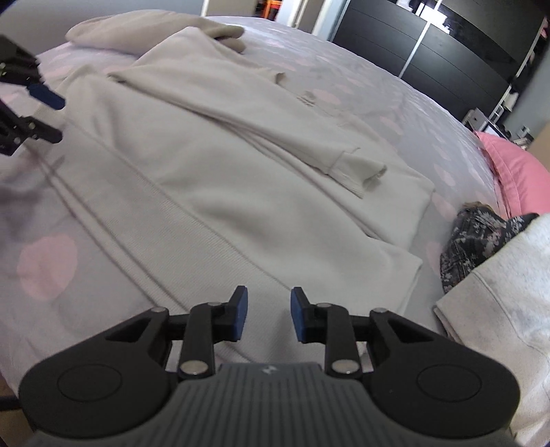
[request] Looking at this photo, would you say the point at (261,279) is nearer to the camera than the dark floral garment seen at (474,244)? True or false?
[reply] True.
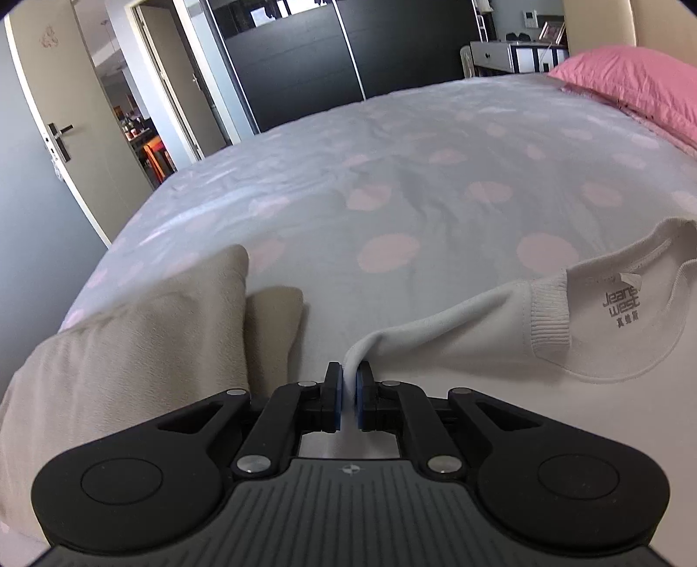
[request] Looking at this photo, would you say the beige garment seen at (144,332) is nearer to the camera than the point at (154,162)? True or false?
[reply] True.
